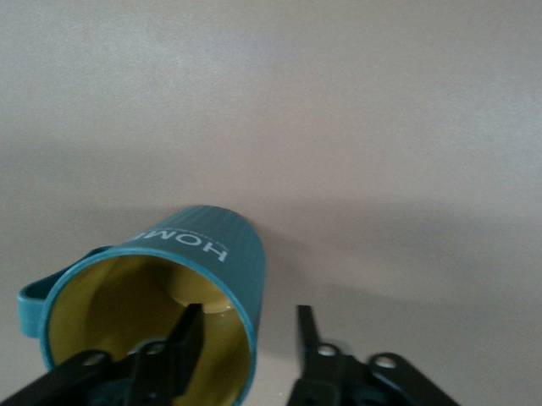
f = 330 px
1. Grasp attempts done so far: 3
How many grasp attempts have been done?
3 grasp attempts
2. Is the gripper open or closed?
The gripper is open.
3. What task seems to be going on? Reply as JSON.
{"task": "grasping a mug lying on its side"}
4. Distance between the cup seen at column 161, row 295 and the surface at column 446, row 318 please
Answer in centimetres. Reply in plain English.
The real-world distance between the cup seen at column 161, row 295 and the surface at column 446, row 318 is approximately 18.9 cm.
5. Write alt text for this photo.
A blue mug with a yellow inside lies on its side on a pale surface, near two black gripper fingers.
